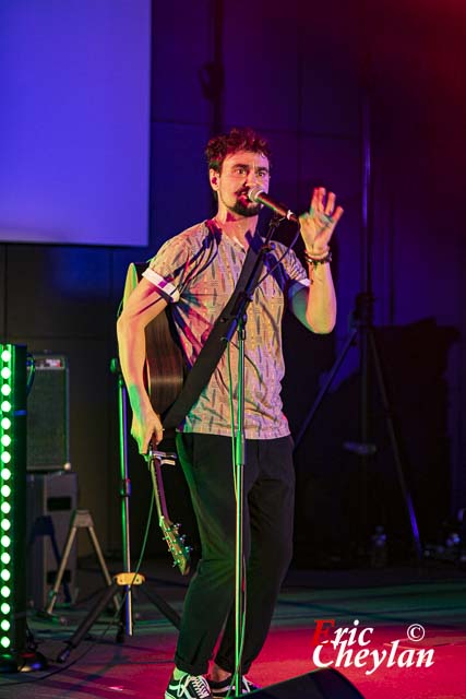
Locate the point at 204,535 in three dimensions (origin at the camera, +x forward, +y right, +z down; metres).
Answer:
(5.34, -0.08, 0.52)

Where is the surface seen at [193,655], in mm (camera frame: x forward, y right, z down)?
(5330, -110, 857)

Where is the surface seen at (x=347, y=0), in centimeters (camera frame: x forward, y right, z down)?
(1176, 71, -215)

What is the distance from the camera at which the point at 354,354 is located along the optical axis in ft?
39.0

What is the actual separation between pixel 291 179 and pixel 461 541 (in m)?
2.40

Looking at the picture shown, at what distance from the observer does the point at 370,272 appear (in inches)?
426

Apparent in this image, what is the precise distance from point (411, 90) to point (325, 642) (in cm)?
561

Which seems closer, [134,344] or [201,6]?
[134,344]

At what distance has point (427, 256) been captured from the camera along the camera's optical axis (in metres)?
12.1

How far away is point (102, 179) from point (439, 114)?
292cm

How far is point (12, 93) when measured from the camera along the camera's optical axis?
9.81 metres

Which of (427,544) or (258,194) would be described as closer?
(258,194)

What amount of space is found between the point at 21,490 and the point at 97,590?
2742mm

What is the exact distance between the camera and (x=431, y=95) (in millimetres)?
12036

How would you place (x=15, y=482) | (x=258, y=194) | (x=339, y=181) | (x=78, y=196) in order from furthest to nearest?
(x=339, y=181) → (x=78, y=196) → (x=15, y=482) → (x=258, y=194)

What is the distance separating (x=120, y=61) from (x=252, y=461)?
516cm

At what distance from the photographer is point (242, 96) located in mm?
11380

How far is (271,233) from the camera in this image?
4963mm

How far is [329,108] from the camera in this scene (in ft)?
38.7

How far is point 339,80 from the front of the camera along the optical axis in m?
11.8

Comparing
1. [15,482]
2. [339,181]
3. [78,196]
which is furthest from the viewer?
[339,181]

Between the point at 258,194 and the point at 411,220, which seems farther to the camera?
the point at 411,220

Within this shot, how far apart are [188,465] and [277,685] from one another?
1.29 metres
